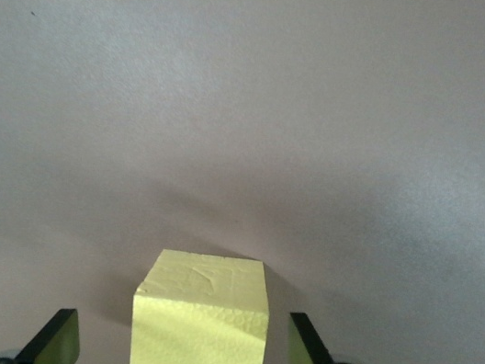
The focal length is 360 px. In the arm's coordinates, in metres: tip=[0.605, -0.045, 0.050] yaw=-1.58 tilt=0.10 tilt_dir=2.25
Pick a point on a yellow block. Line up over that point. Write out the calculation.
Yellow block: at (200, 331)
Going straight down, the gripper lands at: (183, 330)
Error right in the picture ≈ 0.008 m
Error up in the picture ≈ 0.005 m
Picture right, in the arm's axes = (cos(yaw), sin(yaw)) = (cos(-1.58), sin(-1.58)) = (-0.009, -1.000)
Picture up, in the arm's axes = (-sin(yaw), cos(yaw)) = (1.000, -0.009)
Move = error right · picture right + error up · picture up = 0.008 · (-0.009, -1.000) + 0.005 · (1.000, -0.009) = (0.005, -0.008) m
Target = tip + move = (0.605, -0.045) + (0.005, -0.008) = (0.610, -0.053) m
Length of the move = √(0.005² + (-0.008)²) = 0.009 m
Already lined up (within 0.02 m)? 0.009 < 0.02, so yes
